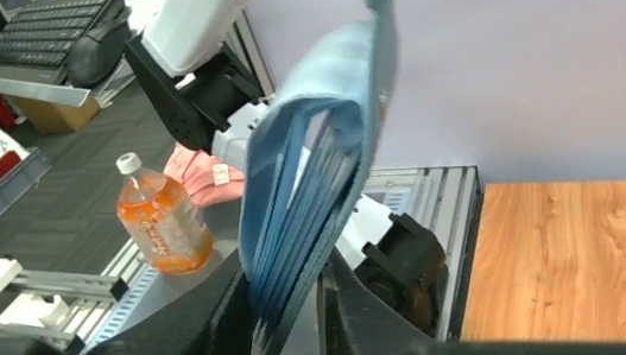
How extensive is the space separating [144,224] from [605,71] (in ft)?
2.10

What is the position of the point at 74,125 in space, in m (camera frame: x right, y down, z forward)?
(-1.883, -0.410, 4.007)

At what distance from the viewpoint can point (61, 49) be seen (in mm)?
631

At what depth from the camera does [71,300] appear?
82.6cm

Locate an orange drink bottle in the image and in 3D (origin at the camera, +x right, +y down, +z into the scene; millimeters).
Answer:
(160, 223), at (-217, 66, 724)

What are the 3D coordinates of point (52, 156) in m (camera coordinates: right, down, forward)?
(-1.913, -0.156, 3.727)

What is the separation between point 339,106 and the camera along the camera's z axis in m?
0.11

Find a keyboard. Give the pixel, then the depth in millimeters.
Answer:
(54, 21), 695 millimeters

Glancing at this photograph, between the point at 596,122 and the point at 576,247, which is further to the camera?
the point at 596,122

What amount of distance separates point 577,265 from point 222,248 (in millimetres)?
503

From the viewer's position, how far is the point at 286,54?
2.544 ft

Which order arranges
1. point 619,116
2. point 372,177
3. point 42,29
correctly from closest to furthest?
point 619,116, point 42,29, point 372,177

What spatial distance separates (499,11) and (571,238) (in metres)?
0.29

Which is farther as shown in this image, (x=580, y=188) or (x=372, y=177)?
(x=372, y=177)

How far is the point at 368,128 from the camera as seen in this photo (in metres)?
0.11

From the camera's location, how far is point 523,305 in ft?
1.85

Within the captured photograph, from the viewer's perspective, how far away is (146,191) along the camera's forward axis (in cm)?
71.7

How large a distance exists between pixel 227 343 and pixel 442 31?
2.157 feet

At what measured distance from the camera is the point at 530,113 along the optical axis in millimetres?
702
